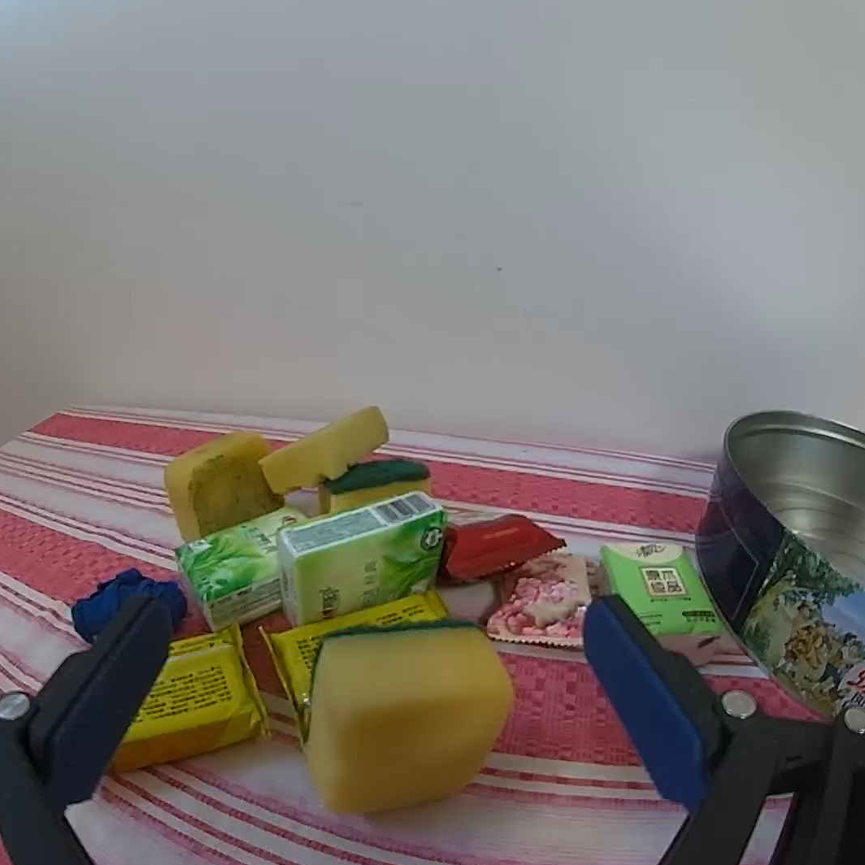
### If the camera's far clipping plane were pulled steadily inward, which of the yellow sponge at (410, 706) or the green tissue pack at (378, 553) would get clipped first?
the green tissue pack

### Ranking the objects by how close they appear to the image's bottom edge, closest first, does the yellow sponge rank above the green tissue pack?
yes

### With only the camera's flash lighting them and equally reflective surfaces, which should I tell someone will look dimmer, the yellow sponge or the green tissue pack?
the green tissue pack

